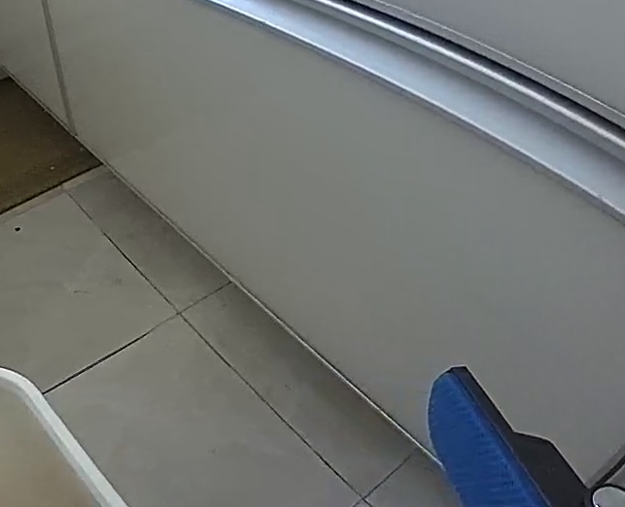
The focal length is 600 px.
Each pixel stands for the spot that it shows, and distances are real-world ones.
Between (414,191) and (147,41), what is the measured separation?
29.2 cm

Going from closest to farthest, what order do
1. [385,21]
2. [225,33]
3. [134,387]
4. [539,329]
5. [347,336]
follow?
1. [385,21]
2. [539,329]
3. [225,33]
4. [347,336]
5. [134,387]

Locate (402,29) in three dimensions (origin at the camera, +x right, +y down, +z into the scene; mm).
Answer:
(49, -112, 288)

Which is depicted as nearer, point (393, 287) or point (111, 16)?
point (393, 287)

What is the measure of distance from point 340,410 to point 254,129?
1.009ft

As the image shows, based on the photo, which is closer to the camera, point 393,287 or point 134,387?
point 393,287

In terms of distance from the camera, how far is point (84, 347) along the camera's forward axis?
629 millimetres

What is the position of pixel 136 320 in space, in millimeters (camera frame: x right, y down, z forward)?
(-199, 77, 661)

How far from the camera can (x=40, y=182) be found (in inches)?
32.32

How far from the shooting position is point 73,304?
0.669 m

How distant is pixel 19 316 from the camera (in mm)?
650

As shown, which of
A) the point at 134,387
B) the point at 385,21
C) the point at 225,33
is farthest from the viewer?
the point at 134,387

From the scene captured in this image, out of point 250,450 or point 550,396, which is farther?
point 250,450

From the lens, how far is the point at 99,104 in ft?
2.122

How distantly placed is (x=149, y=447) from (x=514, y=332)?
1.243 ft

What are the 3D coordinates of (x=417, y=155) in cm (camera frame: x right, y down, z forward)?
(6.0, -5.4, 33.0)

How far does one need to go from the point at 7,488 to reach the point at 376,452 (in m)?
0.349

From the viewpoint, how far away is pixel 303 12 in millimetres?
339

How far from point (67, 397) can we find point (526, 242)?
488 mm

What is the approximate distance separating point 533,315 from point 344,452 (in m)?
0.307

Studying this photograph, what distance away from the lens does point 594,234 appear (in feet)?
0.866

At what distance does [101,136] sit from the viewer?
0.692 meters

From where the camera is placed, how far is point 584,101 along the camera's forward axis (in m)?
0.237
